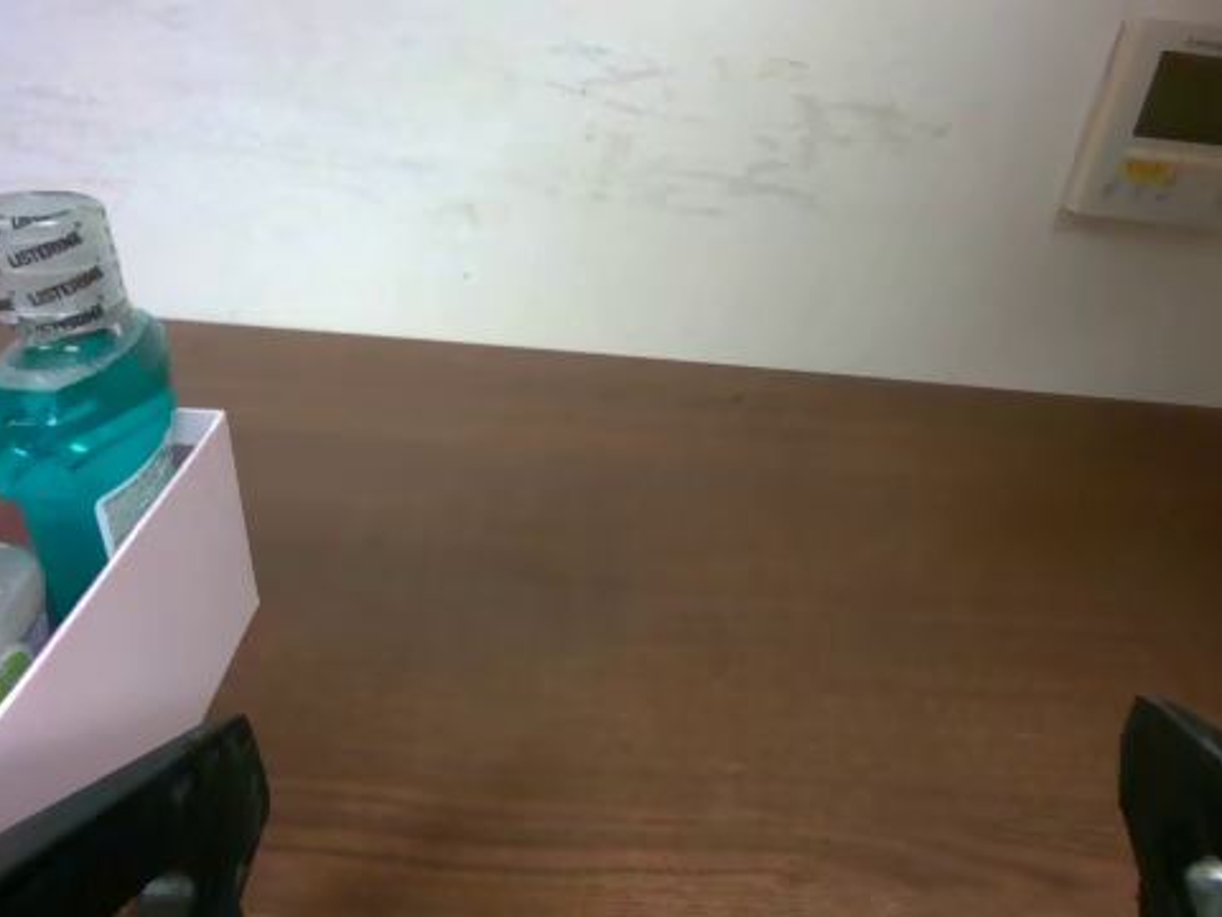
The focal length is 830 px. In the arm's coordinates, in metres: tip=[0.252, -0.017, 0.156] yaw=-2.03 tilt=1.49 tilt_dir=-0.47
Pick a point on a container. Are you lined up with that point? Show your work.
Container: pixel (136, 607)
Where the gripper would land if it went straight down: below the image
Offset right in the image ≈ -0.144 m
Offset up in the image ≈ 0.123 m
Image right, in the arm's axes = (cos(yaw), sin(yaw)) = (cos(-2.03), sin(-2.03)) = (-0.443, -0.896)
Image up, in the arm's axes = (-sin(yaw), cos(yaw)) = (0.896, -0.443)
Move = offset right × image right + offset up × image up = -0.144 × (-0.443, -0.896) + 0.123 × (0.896, -0.443) = (0.174, 0.075) m
New position = tip + move = (0.252, -0.017) + (0.174, 0.075) = (0.426, 0.058) m
Distance to move = √(0.174² + 0.075²) = 0.189 m
Lined up (within 0.02 m)? 0.189 ≥ 0.02, so no
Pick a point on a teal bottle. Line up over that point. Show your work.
Teal bottle: pixel (80, 406)
Where the gripper would land if it went straight down: below the image
Offset right in the image ≈ -0.162 m
Offset up in the image ≈ 0.144 m
Image right, in the arm's axes = (cos(yaw), sin(yaw)) = (cos(-2.03), sin(-2.03)) = (-0.443, -0.896)
Image up, in the arm's axes = (-sin(yaw), cos(yaw)) = (0.896, -0.443)
Move = offset right × image right + offset up × image up = -0.162 × (-0.443, -0.896) + 0.144 × (0.896, -0.443) = (0.201, 0.081) m
New position = tip + move = (0.252, -0.017) + (0.201, 0.081) = (0.453, 0.064) m
Distance to move = √(0.201² + 0.081²) = 0.217 m
Lined up before moving (within 0.02 m)? 0.217 ≥ 0.02, so no
